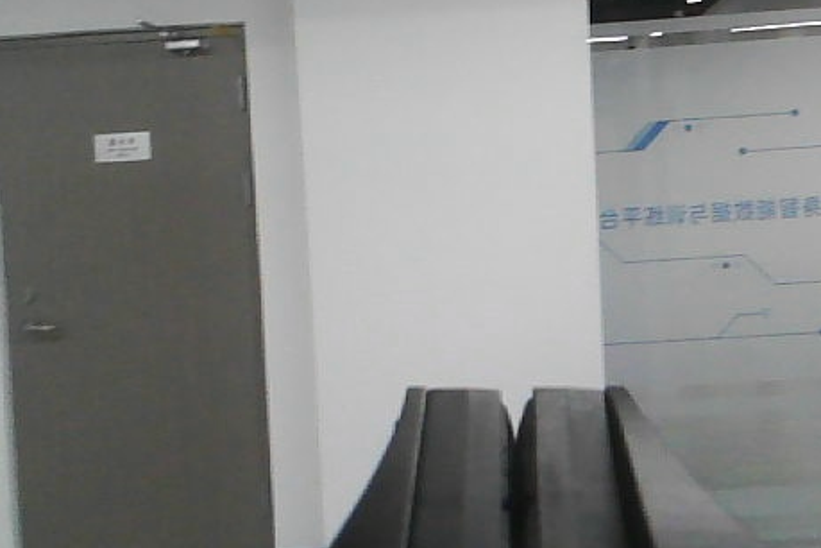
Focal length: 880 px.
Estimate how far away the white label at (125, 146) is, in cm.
341.4
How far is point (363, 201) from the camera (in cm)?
325.9
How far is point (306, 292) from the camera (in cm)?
351.0
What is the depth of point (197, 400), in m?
3.526
